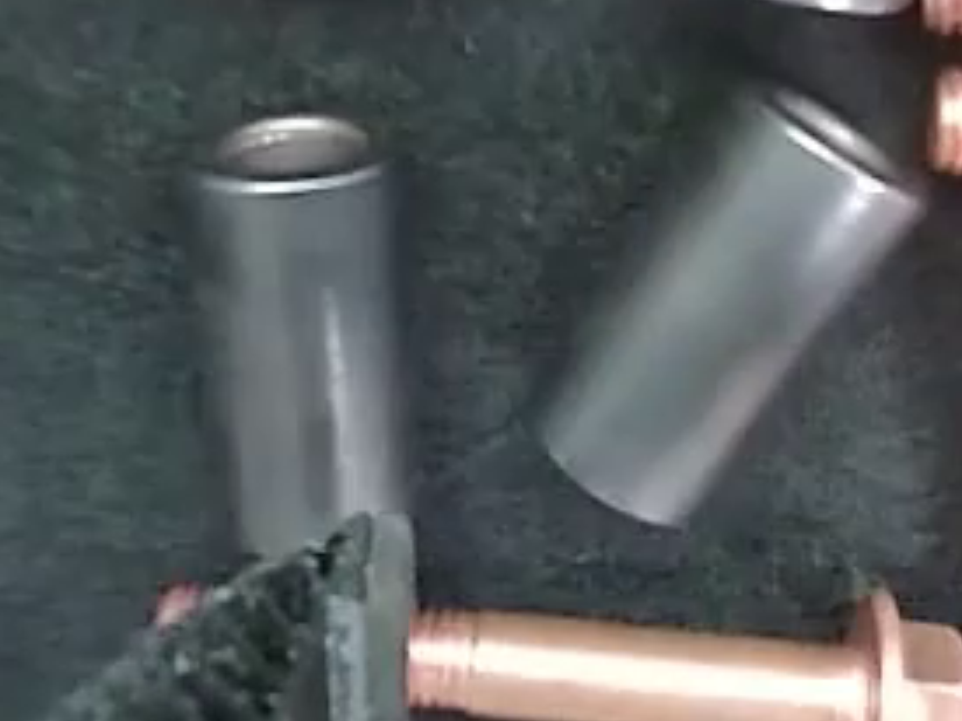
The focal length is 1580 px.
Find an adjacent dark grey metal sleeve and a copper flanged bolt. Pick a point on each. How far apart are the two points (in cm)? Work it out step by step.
Adjacent dark grey metal sleeve: pixel (295, 323), depth ≈ 14.4 cm
Copper flanged bolt: pixel (697, 684), depth ≈ 16.0 cm
Gap in the image plane ≈ 5.3 cm
Depth gap = 16.0 - 14.4 = 1.6 cm
Straight-line distance = sqrt(gap in the image plane^2 + depth gap^2) = sqrt(5.3^2 + 1.6^2) = 5.5 cm
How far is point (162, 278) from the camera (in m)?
0.159
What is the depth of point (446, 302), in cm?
15.8
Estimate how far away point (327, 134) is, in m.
0.145
